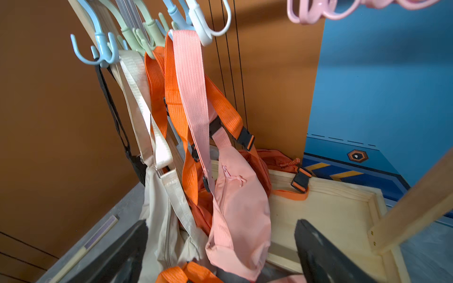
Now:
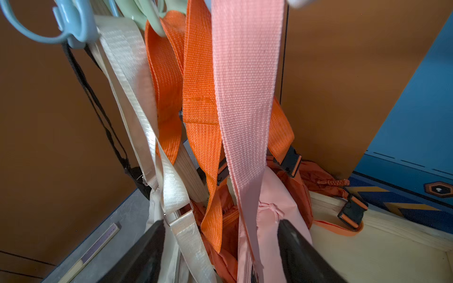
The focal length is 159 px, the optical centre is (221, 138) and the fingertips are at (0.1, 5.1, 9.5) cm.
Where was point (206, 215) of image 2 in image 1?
[185, 173]
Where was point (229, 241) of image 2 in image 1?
[208, 204]
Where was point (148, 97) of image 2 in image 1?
[146, 92]
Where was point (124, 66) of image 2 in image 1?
[133, 75]
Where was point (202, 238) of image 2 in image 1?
[184, 193]
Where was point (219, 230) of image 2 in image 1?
[195, 186]
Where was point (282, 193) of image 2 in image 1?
[245, 166]
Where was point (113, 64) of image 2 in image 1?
[126, 75]
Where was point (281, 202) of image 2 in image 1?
[245, 173]
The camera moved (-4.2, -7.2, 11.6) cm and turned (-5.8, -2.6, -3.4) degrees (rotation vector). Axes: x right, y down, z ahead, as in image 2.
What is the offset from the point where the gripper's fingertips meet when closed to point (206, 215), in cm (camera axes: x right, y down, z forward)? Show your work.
Same point in image 1: (185, 173)
Lens distortion: small
Corrected for the turn = (185, 173) rotated by (5.8, 2.6, 3.4) degrees = (192, 154)
Parallax in y = 154 - 215 = -61 px
Pixels from centre = 154 - 138 = 16 px
Depth = (focal length * move down - pixels from centre * move ahead) / parallax = (159 * (-7.2) - 16 * 11.6) / (-61) = (-1144.8 - 185.6) / (-61) = -1330.4 / (-61) = 21.8 cm
Right of the camera: about -2.1 cm
Down from the camera: about 9.9 cm
From the fingertips = (right, down, depth) - fingertips = (-2.1, 9.9, 21.8) - (0.1, 5.1, 9.5) = (-2.2, 4.8, 12.3) cm
Between the fingers? no
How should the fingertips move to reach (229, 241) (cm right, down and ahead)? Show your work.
Same point in image 1: (208, 204)
Lens distortion: small
Corrected for the turn = (208, 204) rotated by (5.8, 2.6, 3.4) degrees = (212, 185)
Parallax in y = 185 - 241 = -56 px
Pixels from centre = 185 - 138 = 47 px
Depth = (focal length * move down - pixels from centre * move ahead) / parallax = (159 * (-7.2) - 47 * 11.6) / (-56) = (-1144.8 - 545.2) / (-56) = -1690 / (-56) = 30.2 cm
Right of the camera: about 1.6 cm
Down from the camera: about 18.3 cm
From the fingertips = (right, down, depth) - fingertips = (1.6, 18.3, 30.2) - (0.1, 5.1, 9.5) = (1.5, 13.2, 20.7) cm
Between the fingers? no
